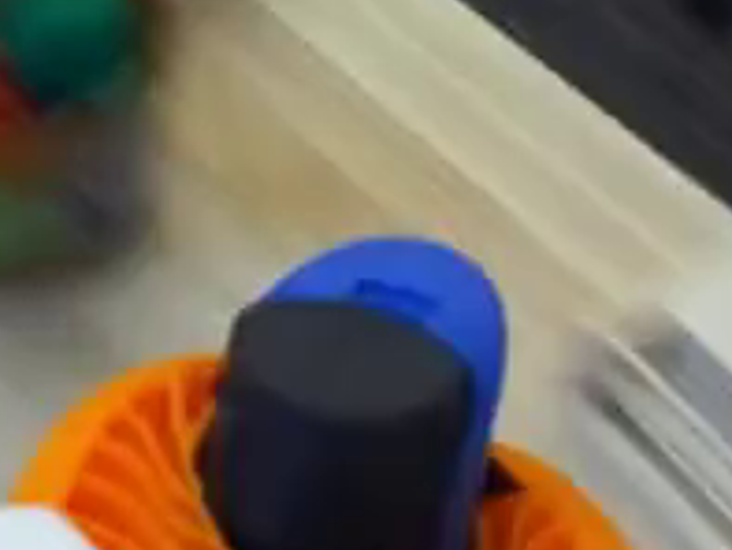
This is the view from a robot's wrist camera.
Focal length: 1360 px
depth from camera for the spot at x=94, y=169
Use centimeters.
Estimated at 51 cm.

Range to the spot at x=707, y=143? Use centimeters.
Its depth is about 200 cm.

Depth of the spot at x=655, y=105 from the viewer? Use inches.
The spot at x=655, y=105 sits about 80 in away.

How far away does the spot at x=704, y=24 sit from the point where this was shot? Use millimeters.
The depth is 2169 mm.

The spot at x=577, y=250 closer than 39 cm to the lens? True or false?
false

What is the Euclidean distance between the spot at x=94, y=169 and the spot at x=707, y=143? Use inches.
Just about 63 in.

